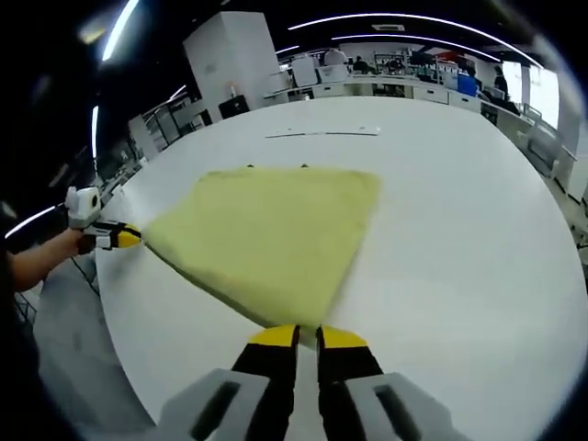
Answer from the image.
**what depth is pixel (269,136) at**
around 0.486 m

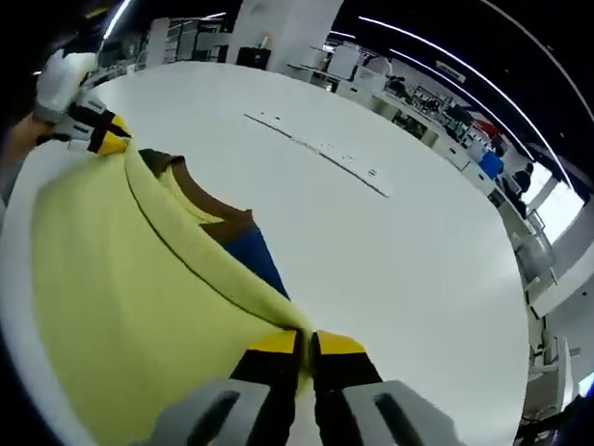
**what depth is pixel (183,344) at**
around 0.094 m

